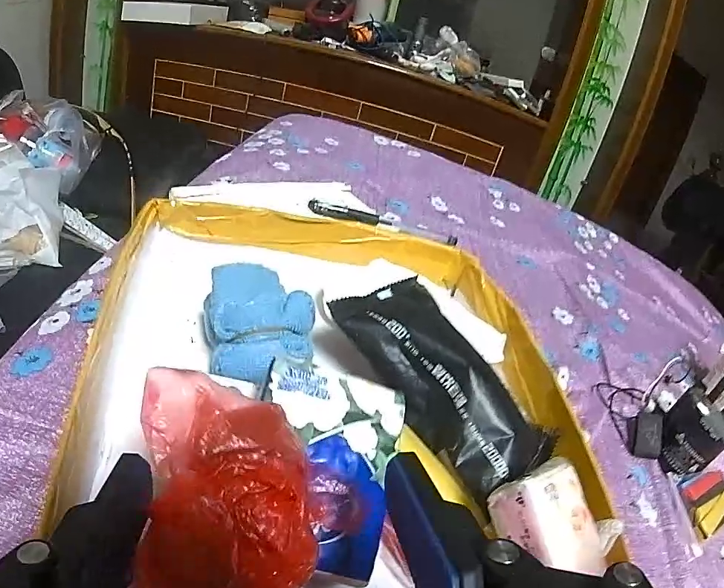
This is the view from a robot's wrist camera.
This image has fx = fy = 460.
**Would you say the red plastic bag at (228, 525) or pixel (651, 441) is farther from the camera?**
pixel (651, 441)

**Would you say pixel (596, 231) or the yellow-rimmed box at (506, 302) is farther from the camera?**
pixel (596, 231)

**Would you say pixel (195, 569) or pixel (497, 528) is farther from the camera?**
pixel (497, 528)

**Would you say pixel (622, 365) or pixel (70, 30) is farther from the camera?**
pixel (70, 30)

**Estimate the camera's range to pixel (244, 102).**
114.5 centimeters

